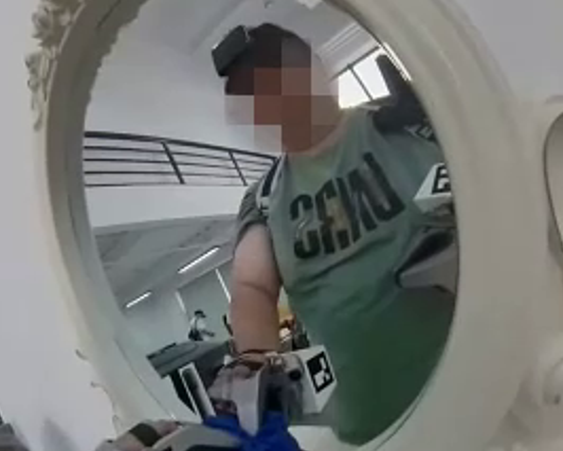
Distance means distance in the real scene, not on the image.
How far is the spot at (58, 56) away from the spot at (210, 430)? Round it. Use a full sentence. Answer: The direct distance between the spot at (58, 56) and the spot at (210, 430) works out to 48 centimetres.
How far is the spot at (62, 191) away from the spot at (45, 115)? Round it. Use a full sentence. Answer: The direct distance between the spot at (62, 191) and the spot at (45, 115) works out to 11 centimetres.
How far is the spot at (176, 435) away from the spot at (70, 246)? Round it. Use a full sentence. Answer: The direct distance between the spot at (176, 435) and the spot at (70, 246) works out to 31 centimetres.
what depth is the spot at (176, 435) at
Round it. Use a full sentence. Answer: Looking through the camera, the spot at (176, 435) is about 25 centimetres away.
